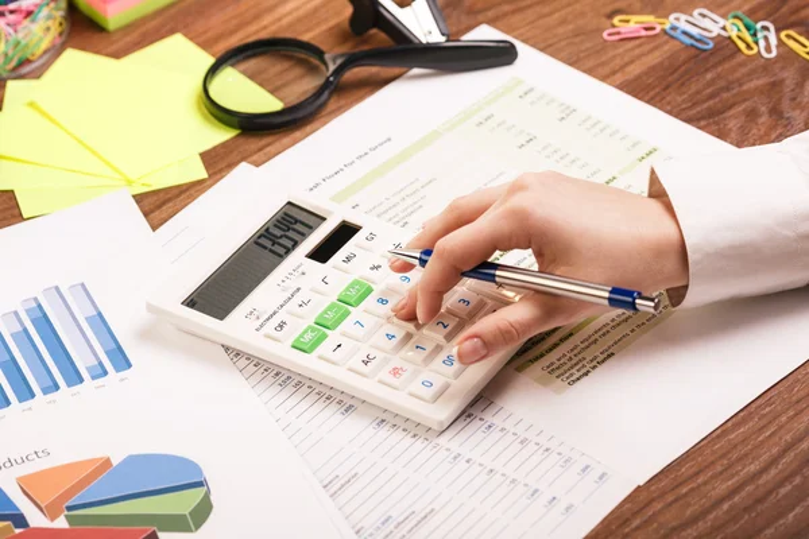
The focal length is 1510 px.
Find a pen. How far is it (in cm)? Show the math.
Pixel: (545, 282)
Edge pixels: (391, 252), (658, 306)
Size in the image = sqrt((658 - 391)**2 + (306 - 252)**2) = 272 px
Physical size ~ 12.7 cm
Distance from the camera = focal length * physical size / size in the image = 1510 * 12.7 / 272 = 70.5 cm
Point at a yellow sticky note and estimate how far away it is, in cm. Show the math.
Pixel: (128, 112)
Edge pixels: (42, 82), (231, 136)
Size in the image = sqrt((231 - 42)**2 + (136 - 82)**2) = 197 px
Physical size ~ 11.5 cm
Distance from the camera = focal length * physical size / size in the image = 1510 * 11.5 / 197 = 88.1 cm
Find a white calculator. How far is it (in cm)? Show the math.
Pixel: (332, 309)
Edge pixels: (189, 255), (496, 371)
Size in the image = sqrt((496 - 189)**2 + (371 - 255)**2) = 328 px
Physical size ~ 16.3 cm
Distance from the camera = focal length * physical size / size in the image = 1510 * 16.3 / 328 = 75.0 cm
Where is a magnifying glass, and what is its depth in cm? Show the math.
Pixel: (321, 76)
Edge pixels: (202, 94), (513, 43)
Size in the image = sqrt((513 - 202)**2 + (94 - 43)**2) = 315 px
Physical size ~ 18.6 cm
Distance from the camera = focal length * physical size / size in the image = 1510 * 18.6 / 315 = 89.2 cm
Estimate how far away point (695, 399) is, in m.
0.710
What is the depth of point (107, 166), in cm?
85.9
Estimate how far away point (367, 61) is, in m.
0.894
